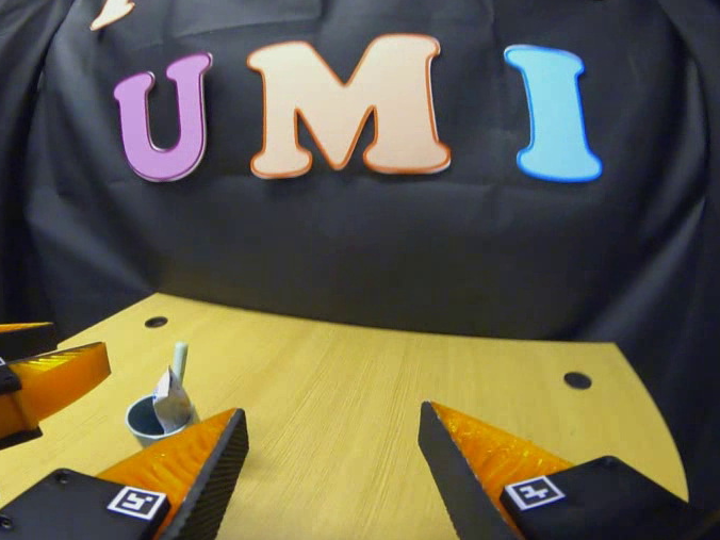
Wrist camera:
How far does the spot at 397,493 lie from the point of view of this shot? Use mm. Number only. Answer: 289
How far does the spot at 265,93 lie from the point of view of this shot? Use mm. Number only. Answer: 511
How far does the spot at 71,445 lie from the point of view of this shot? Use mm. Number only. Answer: 279
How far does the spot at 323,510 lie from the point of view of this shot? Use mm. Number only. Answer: 266
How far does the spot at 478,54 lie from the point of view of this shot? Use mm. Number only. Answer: 420
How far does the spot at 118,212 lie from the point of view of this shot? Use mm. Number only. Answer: 620
